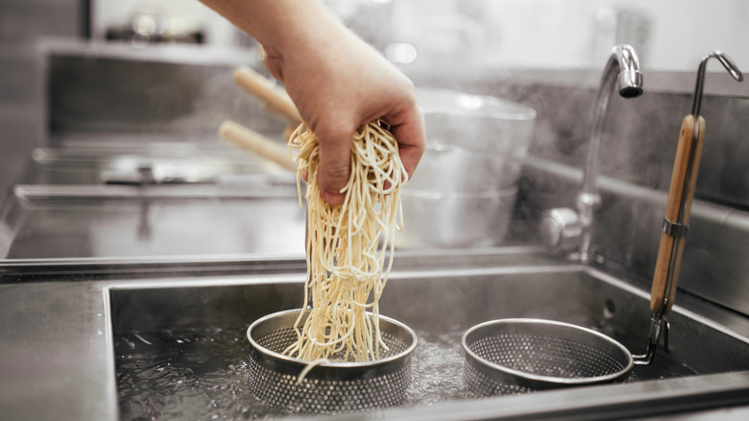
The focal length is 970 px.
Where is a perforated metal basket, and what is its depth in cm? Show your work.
Pixel: (327, 375)
Endpoints: (251, 365), (410, 375)
Apparent size = sqrt((410 - 251)^2 + (375 - 365)^2) = 159 px
True size: about 12.5 cm
Depth = focal length * true size / apparent size = 970 * 12.5 / 159 = 76.3 cm
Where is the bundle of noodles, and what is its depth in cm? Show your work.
Pixel: (348, 246)
Endpoints: (336, 359), (363, 125)
Apparent size = sqrt((363 - 336)^2 + (359 - 125)^2) = 236 px
True size: about 20.8 cm
Depth = focal length * true size / apparent size = 970 * 20.8 / 236 = 85.5 cm
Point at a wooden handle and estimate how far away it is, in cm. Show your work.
Pixel: (675, 211)
Endpoints: (656, 311), (692, 117)
Apparent size = sqrt((692 - 656)^2 + (311 - 117)^2) = 197 px
True size: about 17.1 cm
Depth = focal length * true size / apparent size = 970 * 17.1 / 197 = 84.2 cm
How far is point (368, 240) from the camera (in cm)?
86.2
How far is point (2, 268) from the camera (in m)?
0.953
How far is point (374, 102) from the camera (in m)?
0.753
